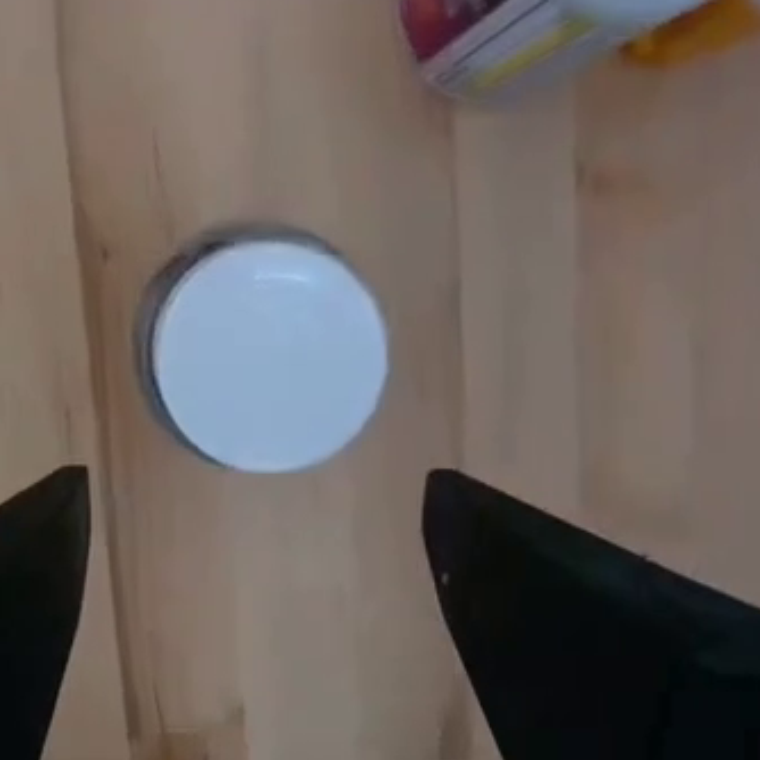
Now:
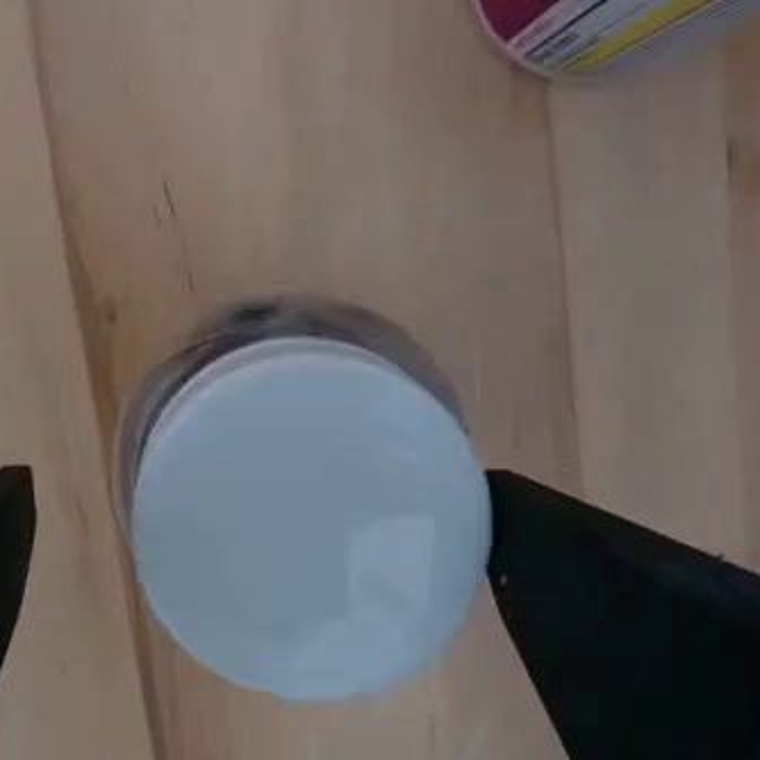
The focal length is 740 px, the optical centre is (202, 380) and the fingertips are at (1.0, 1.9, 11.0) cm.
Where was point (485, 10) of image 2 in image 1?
[409, 40]
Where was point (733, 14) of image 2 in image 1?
[570, 63]
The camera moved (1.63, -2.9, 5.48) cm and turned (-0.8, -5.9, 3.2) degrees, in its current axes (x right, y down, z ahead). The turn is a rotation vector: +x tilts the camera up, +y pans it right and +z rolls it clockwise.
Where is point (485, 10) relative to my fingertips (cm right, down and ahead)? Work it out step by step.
In image 1: (409, 40)
Lens distortion: small, but the point shifts too little to triangulate reliably
Depth ≈ 19.9 cm
Right of the camera ≈ 7.7 cm
Down from the camera ≈ -10.1 cm
From the fingertips = (right, down, depth) − fingertips = (7.7, -10.1, 19.9) − (1.0, 1.9, 11.0) = (6.7, -12.0, 8.9) cm
Between the fingers? no
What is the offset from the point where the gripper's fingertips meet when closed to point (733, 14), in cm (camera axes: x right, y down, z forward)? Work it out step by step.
In image 1: (570, 63)
Lens distortion: small
With the camera's turn undone = (570, 63) rotated by (0.8, 5.9, -3.2) degrees = (653, 8)
Shift in x = 653 − 733 = -80 px
Pixels from centre = 653 − 202 = 451 px
Depth = (focal length × move right − pixels from centre × move ahead) / shift = (740 × 1.63 − 451 × 5.48) / (-80) = (1206.2 − 2471.48) / (-80) = -1265.28 / (-80) = 15.8 cm
Right of the camera ≈ 11.5 cm
Down from the camera ≈ -7.9 cm
From the fingertips = (right, down, depth) − fingertips = (11.5, -7.9, 15.8) − (1.0, 1.9, 11.0) = (10.5, -9.8, 4.8) cm
Between the fingers? no
